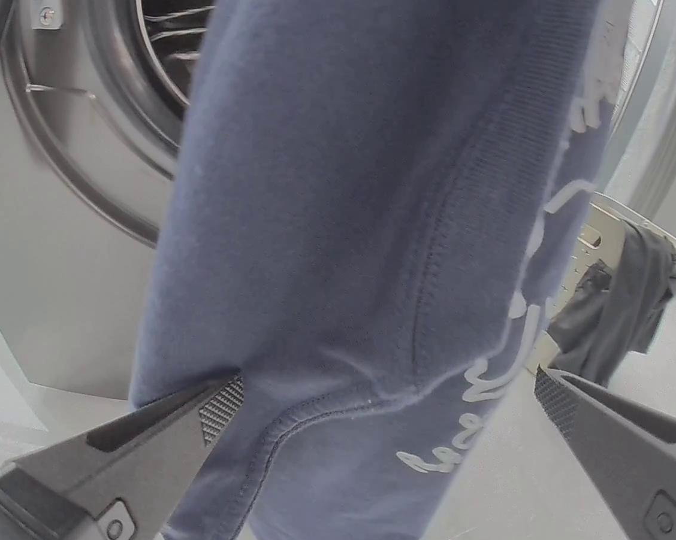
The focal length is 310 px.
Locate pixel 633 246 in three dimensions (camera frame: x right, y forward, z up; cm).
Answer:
(43.3, 33.7, 1.8)

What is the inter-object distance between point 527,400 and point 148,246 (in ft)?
2.03

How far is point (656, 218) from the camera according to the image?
1.39 m

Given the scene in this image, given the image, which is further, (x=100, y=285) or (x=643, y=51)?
(x=643, y=51)

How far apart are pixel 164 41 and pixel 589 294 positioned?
759 mm

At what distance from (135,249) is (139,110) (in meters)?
0.10

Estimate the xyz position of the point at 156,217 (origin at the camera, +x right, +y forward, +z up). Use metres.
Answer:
(-0.138, 0.220, 0.035)

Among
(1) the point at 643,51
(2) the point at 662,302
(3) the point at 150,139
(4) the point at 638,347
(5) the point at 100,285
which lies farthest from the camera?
(1) the point at 643,51

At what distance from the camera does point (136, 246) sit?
0.22 m

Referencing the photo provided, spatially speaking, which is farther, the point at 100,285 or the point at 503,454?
the point at 503,454

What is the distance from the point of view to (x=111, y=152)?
18.5 centimetres

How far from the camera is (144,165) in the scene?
0.642 ft

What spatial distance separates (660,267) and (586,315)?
0.14 m

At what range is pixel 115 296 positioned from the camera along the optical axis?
0.806ft

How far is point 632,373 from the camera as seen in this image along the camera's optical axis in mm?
592

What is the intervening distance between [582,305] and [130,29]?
0.64 meters

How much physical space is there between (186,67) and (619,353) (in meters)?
0.82

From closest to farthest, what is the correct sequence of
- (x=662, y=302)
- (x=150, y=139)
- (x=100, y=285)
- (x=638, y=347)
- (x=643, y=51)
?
1. (x=150, y=139)
2. (x=100, y=285)
3. (x=662, y=302)
4. (x=638, y=347)
5. (x=643, y=51)

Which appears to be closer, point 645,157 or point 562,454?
point 562,454

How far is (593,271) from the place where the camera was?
1.323ft

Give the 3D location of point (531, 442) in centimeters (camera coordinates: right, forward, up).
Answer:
(30.2, 42.4, -29.7)

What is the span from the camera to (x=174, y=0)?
316 mm

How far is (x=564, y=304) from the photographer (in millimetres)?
459
